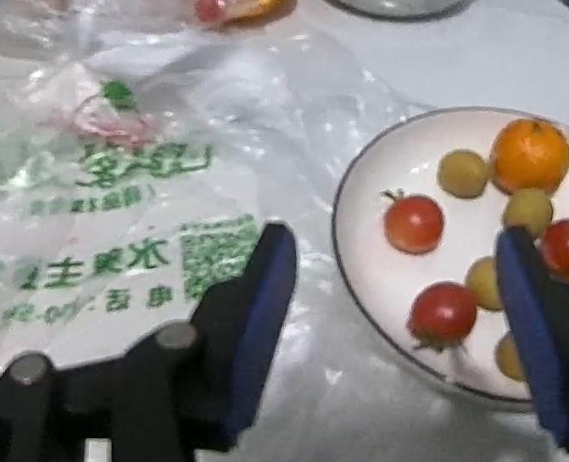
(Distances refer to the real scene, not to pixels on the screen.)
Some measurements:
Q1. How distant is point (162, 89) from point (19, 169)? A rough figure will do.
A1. 104 millimetres.

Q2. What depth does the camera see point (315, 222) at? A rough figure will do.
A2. 266 millimetres.

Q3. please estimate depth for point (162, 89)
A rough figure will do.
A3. 295 millimetres.

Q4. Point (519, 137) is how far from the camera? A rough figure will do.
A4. 247 millimetres.

